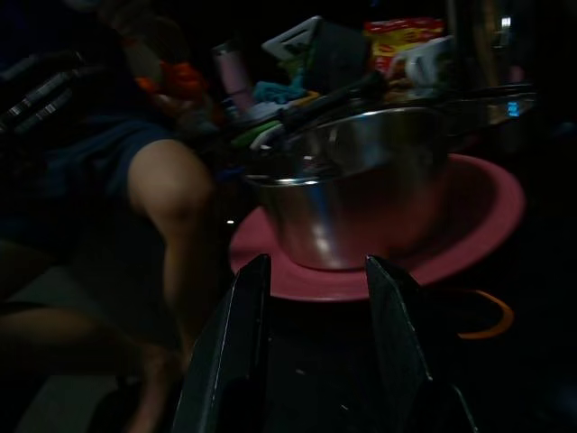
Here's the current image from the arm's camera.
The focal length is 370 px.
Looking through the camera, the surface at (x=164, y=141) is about 65.1 cm away.
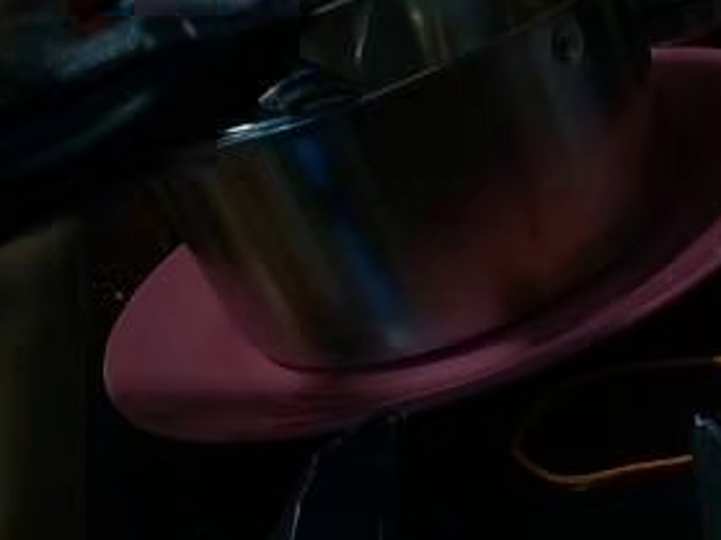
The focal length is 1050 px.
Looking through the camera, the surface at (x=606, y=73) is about 25.0 cm away.
